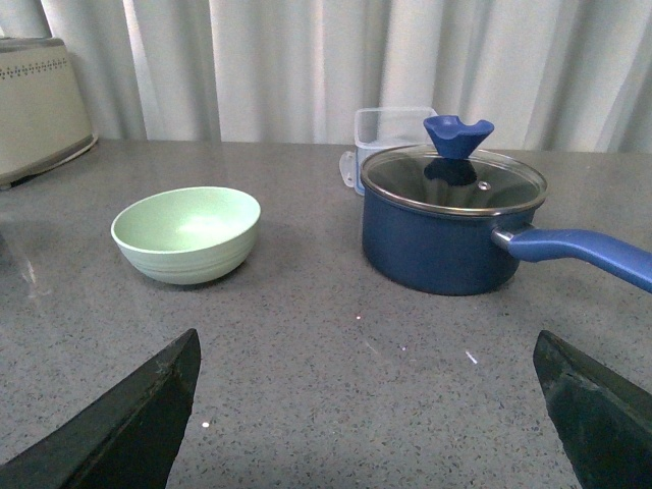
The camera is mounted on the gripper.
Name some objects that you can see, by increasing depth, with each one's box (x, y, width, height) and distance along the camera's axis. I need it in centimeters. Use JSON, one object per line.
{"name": "blue pot with lid", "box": [361, 116, 291, 179], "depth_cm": 32.5}
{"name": "light green bowl", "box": [111, 186, 150, 98], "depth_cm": 44.4}
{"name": "beige appliance", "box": [0, 38, 97, 150], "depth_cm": 65.7}
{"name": "white curtain", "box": [0, 0, 652, 153], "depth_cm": 70.1}
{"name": "clear plastic container", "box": [339, 107, 98, 88], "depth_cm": 73.9}

